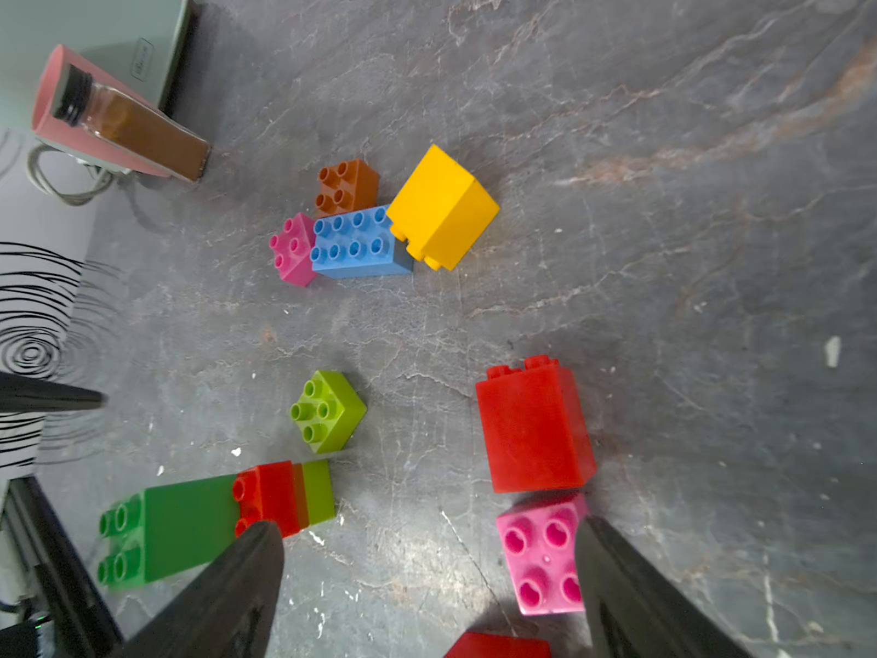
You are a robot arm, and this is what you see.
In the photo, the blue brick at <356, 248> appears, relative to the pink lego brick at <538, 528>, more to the left.
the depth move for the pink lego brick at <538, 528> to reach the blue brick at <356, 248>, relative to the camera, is farther
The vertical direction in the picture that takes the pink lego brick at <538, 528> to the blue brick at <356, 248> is up.
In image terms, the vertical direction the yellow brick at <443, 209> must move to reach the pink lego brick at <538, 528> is down.
